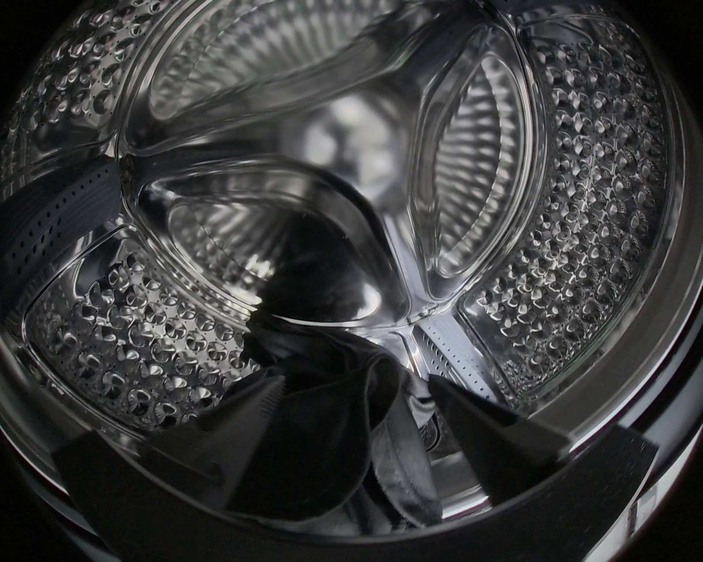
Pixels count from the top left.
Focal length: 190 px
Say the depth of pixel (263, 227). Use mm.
Approx. 172mm
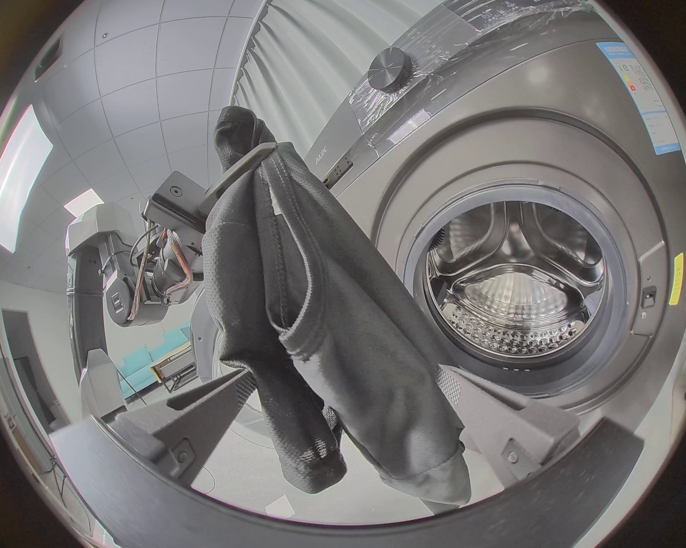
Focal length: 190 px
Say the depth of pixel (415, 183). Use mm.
Approx. 218mm
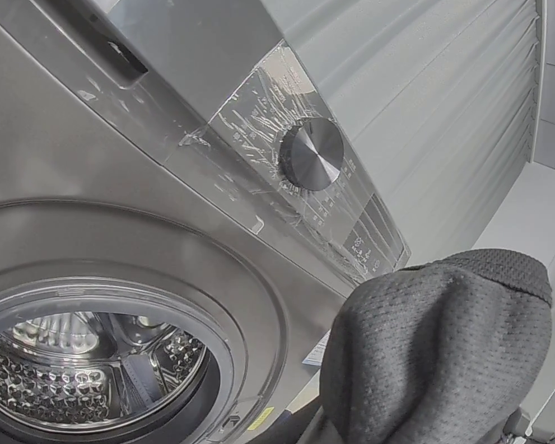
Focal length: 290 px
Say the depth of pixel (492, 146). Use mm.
Approx. 1566mm
